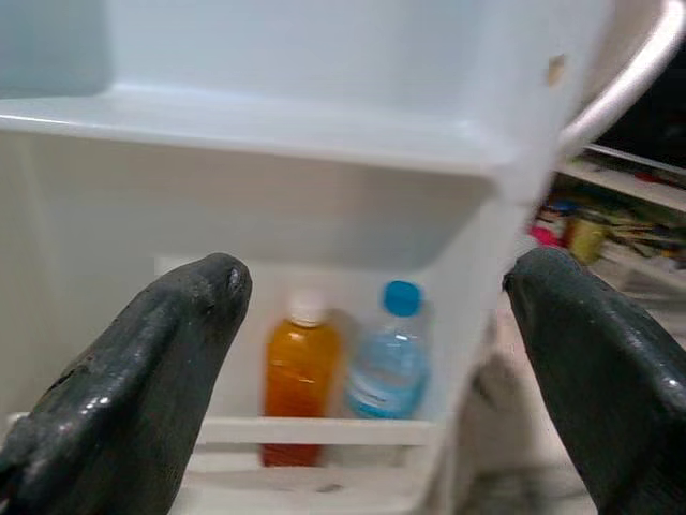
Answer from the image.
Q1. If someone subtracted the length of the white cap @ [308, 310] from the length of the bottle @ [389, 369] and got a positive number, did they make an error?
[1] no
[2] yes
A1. 1

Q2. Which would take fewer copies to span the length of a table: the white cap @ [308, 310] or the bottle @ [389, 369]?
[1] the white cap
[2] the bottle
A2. 2

